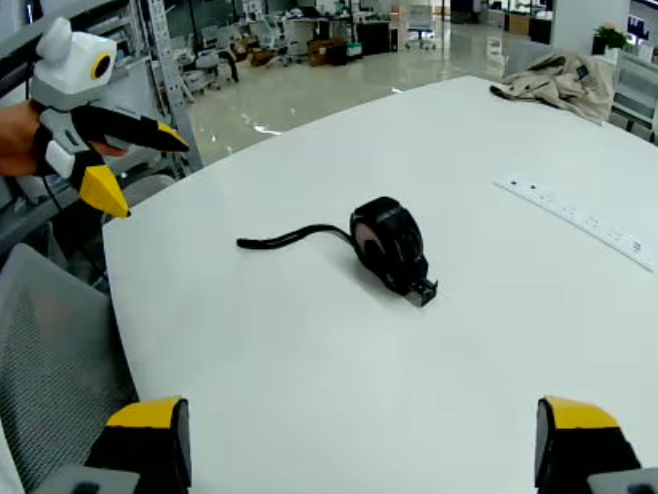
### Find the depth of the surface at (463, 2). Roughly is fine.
It's about 469cm away.

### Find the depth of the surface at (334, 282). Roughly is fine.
It's about 38cm away.

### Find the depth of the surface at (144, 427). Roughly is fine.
It's about 8cm away.

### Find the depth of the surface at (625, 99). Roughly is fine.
It's about 176cm away.

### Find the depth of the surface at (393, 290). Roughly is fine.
It's about 35cm away.

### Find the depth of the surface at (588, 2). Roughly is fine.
It's about 278cm away.

